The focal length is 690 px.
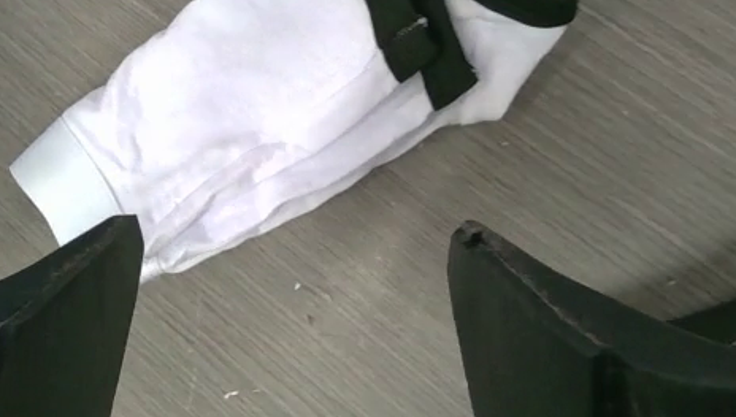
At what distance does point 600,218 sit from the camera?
273 mm

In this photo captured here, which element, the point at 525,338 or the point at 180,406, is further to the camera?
the point at 180,406

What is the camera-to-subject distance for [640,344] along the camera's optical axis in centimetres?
8.4

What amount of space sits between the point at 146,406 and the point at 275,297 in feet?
0.26

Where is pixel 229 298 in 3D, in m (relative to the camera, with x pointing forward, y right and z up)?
(0.299, -0.061, -0.039)

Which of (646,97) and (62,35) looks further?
(62,35)

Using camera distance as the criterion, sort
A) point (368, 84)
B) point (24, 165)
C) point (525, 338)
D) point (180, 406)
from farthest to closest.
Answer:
point (180, 406) → point (24, 165) → point (368, 84) → point (525, 338)

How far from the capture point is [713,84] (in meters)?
0.26

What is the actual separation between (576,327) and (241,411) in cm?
23.8

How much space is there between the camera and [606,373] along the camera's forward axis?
0.08 m

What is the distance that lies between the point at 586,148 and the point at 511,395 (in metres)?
0.18

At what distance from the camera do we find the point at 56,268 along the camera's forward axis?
4.25 inches

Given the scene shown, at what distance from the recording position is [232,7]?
0.896 feet

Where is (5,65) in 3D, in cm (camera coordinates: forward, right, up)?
(30.6, -17.2, 6.7)

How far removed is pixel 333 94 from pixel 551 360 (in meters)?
0.19

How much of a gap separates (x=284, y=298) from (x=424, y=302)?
0.06 m

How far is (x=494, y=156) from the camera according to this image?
0.907 ft

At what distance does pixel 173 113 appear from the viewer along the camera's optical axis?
27.9 cm

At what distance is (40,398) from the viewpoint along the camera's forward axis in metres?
0.10

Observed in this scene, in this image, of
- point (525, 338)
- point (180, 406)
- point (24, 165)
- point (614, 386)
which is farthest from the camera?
point (180, 406)

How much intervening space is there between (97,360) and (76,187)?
0.586 ft

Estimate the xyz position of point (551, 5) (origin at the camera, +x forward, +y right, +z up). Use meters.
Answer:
(0.247, 0.065, 0.073)

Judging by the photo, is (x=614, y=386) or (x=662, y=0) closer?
(x=614, y=386)
